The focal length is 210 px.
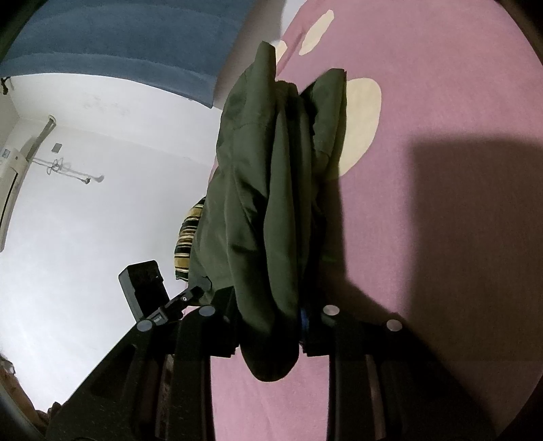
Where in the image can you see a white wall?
(85,221)

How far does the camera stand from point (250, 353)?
79 millimetres

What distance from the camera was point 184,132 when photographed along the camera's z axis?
1025 millimetres

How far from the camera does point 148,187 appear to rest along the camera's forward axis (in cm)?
116.9

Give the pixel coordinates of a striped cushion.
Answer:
[188, 241]

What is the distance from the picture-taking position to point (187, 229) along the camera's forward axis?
0.87 m

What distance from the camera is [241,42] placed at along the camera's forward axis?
49.6 centimetres

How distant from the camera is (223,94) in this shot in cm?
74.2

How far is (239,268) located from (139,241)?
1282 mm

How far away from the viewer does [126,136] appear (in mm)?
1089

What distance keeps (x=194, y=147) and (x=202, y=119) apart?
0.913ft

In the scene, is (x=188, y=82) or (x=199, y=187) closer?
(x=188, y=82)

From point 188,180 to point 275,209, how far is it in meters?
1.33

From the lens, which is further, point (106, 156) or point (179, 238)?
point (106, 156)

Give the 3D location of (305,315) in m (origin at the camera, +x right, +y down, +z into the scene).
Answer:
(0.014, 0.042, 0.082)

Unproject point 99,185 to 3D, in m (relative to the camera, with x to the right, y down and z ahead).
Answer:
(-1.141, -0.215, 1.020)

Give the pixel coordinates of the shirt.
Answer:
(272,187)

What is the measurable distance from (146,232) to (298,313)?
4.270 feet

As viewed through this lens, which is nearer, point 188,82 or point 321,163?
point 321,163

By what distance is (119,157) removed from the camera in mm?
1099
